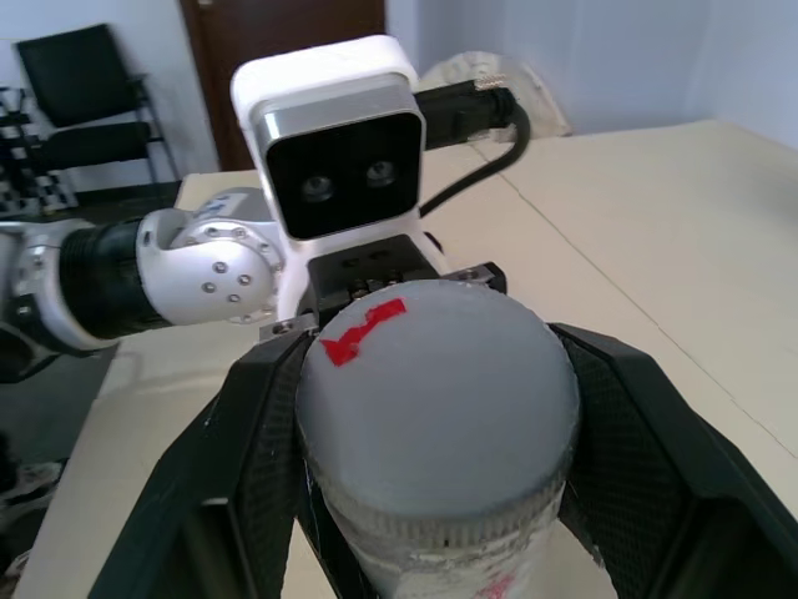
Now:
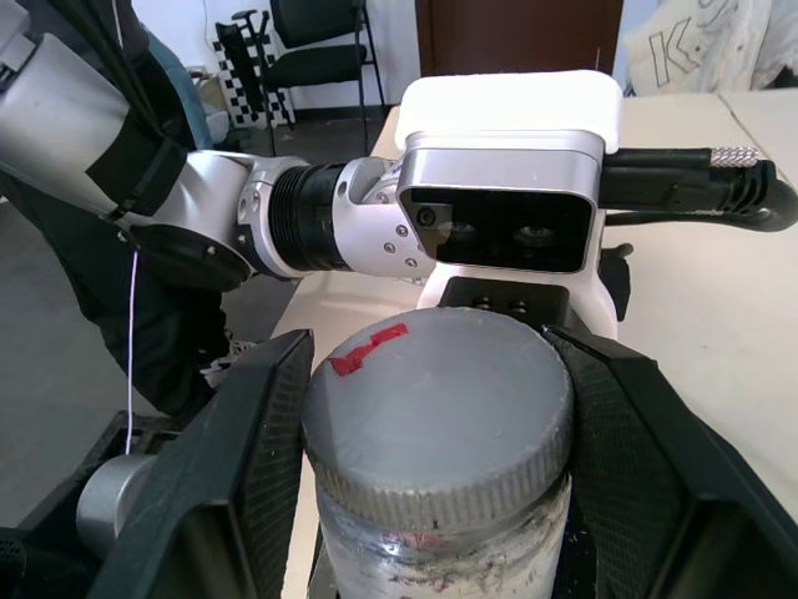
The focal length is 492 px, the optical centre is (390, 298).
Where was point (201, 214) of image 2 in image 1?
out of view
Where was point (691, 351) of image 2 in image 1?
hidden
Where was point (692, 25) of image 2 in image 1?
hidden
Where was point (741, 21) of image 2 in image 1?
hidden
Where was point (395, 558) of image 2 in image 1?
moved
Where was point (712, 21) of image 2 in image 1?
hidden
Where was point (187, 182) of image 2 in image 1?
out of view
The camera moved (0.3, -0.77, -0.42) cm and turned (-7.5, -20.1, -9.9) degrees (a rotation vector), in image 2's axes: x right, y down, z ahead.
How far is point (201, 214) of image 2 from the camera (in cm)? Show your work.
In image 1: out of view, so can't triangulate
Estimated depth ≈ 25.5 cm
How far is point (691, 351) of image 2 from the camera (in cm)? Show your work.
In image 1: hidden, so can't triangulate
Estimated depth ≈ 30.1 cm
